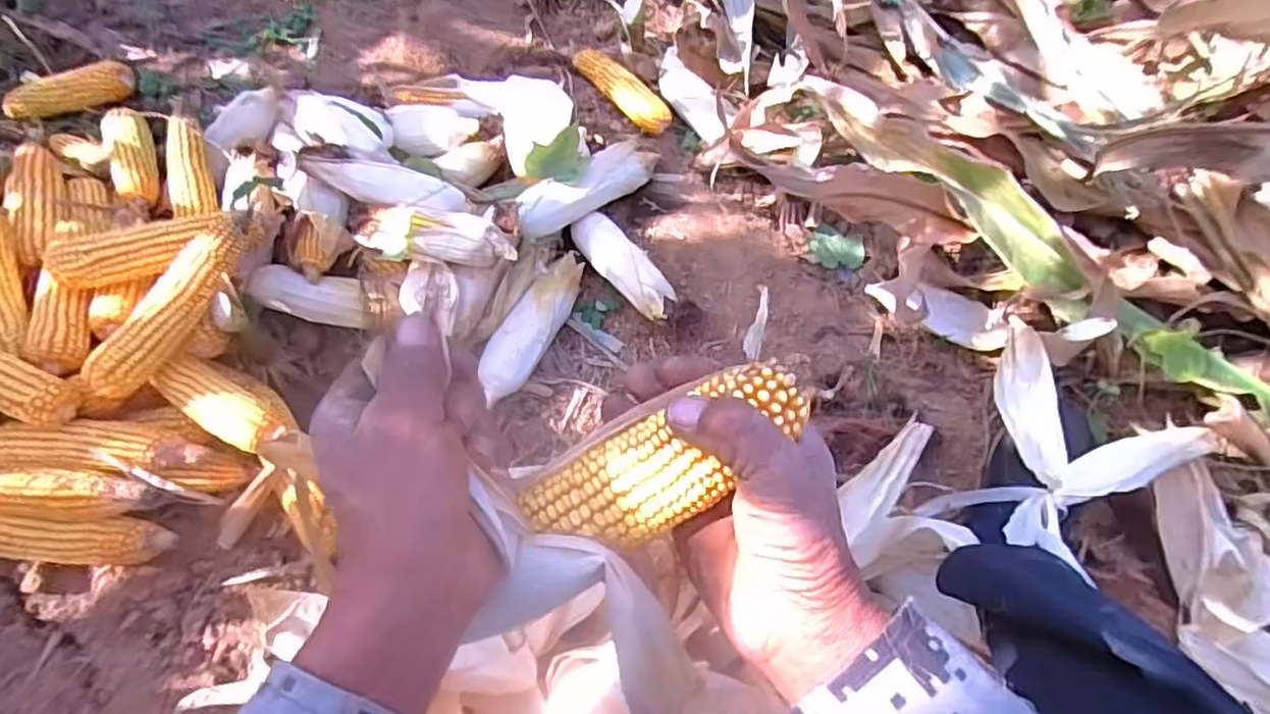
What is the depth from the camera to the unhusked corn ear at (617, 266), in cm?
87.2
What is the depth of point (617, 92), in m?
1.002
